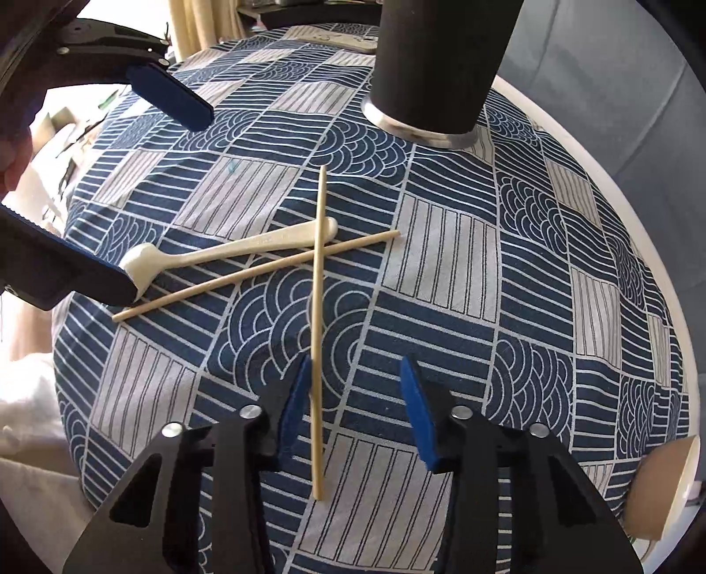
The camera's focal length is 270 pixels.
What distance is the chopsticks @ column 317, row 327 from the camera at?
13.4 cm.

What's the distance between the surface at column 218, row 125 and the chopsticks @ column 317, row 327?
22.3 cm.

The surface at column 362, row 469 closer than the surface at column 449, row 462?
No.

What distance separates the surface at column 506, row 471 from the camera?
10.8 cm.

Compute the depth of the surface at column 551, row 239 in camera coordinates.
17.1 cm.

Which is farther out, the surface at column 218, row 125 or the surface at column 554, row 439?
The surface at column 218, row 125.

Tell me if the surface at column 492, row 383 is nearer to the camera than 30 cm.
Yes.

